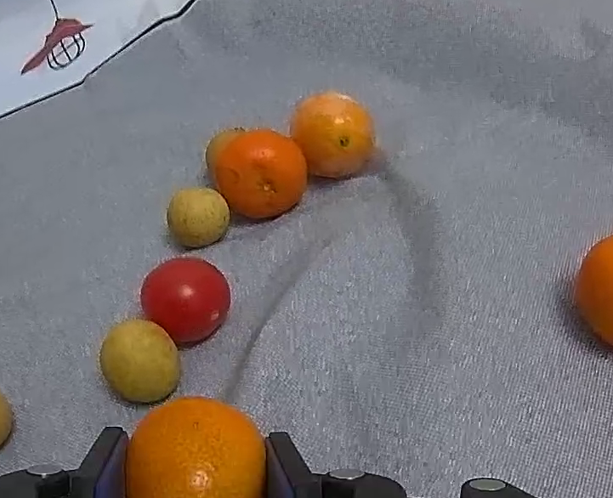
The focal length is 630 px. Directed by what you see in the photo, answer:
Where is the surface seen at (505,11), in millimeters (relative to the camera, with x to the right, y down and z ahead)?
(109, -126, 313)

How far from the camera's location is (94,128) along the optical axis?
33.0cm

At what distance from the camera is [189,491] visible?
4.42 inches

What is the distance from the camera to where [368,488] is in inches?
3.71

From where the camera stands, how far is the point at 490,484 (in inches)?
3.66

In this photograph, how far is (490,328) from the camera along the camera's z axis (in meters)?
0.193

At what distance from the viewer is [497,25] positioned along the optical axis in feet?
1.014

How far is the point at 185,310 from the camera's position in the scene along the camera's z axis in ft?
0.674

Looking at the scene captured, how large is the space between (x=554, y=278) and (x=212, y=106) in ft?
0.635

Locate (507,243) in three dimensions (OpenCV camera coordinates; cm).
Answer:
(7.2, -0.3, 21.9)

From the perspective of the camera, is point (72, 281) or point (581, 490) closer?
point (581, 490)

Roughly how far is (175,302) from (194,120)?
13.8 centimetres

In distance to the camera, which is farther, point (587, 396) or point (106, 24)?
point (106, 24)

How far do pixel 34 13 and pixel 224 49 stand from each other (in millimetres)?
215

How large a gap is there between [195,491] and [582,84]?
0.252 meters

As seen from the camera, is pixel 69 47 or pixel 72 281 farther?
pixel 69 47

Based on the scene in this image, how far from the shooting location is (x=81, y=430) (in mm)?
187

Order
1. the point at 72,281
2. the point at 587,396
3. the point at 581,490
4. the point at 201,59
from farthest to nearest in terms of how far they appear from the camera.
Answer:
the point at 201,59
the point at 72,281
the point at 587,396
the point at 581,490

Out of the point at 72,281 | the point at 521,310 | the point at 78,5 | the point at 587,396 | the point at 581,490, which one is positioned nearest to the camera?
the point at 581,490

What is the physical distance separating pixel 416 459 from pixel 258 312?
0.079 m

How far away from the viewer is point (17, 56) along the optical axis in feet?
1.431

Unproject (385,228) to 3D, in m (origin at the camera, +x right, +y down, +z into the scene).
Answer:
(0.029, -0.008, 0.236)
